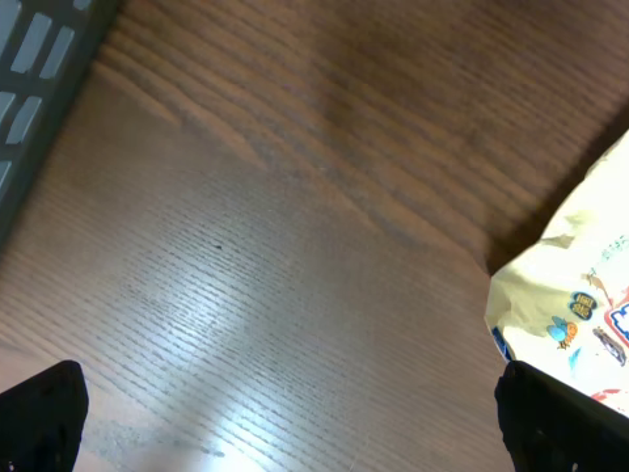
Determine the left-right offset of the packet from the fingertips.
[A] left: 6 in
[B] right: 6 in
=> [B] right: 6 in
Camera-to-packet range?
[A] 13 in
[B] 9 in
[C] 6 in
[D] 20 in
=> [B] 9 in
